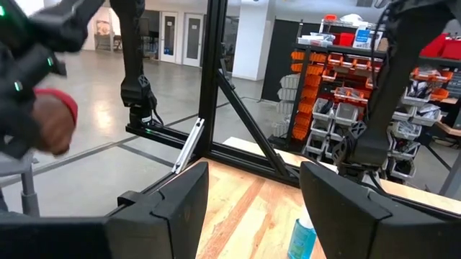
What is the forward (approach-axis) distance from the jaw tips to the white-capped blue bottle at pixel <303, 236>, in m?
0.163 metres

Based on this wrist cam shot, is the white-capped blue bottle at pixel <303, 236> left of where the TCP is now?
Nope

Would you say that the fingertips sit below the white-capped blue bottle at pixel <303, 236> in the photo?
Nope

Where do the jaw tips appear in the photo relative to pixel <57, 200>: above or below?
Above

